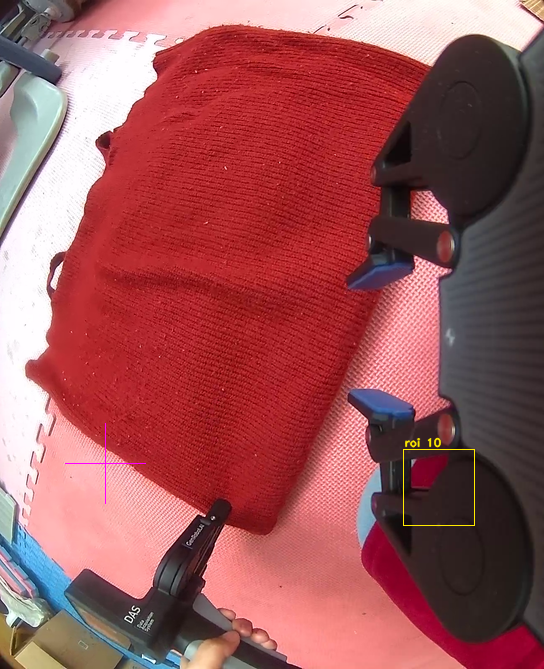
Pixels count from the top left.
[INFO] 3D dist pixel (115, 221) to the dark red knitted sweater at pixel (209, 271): 0.12 meters
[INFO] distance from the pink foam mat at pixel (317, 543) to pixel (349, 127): 0.42 meters
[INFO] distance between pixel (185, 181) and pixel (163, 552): 0.46 meters
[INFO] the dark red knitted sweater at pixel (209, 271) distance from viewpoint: 0.24 meters
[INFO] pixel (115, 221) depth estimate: 0.26 meters
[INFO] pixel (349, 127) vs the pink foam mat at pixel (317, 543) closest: pixel (349, 127)
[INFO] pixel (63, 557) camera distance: 0.40 meters
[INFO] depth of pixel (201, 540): 0.21 meters
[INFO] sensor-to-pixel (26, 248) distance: 0.33 meters
